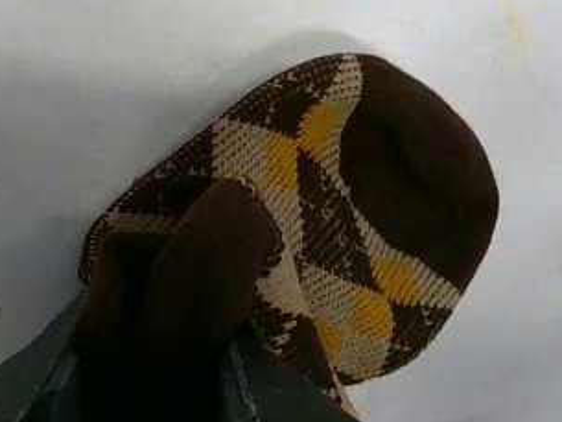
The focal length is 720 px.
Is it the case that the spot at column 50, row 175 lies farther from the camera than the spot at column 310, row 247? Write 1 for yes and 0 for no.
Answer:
0
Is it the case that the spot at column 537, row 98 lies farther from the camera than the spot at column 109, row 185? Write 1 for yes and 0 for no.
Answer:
1
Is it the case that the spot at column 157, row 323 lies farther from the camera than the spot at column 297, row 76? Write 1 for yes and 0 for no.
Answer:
0
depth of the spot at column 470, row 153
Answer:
Looking through the camera, the spot at column 470, row 153 is about 194 mm away.
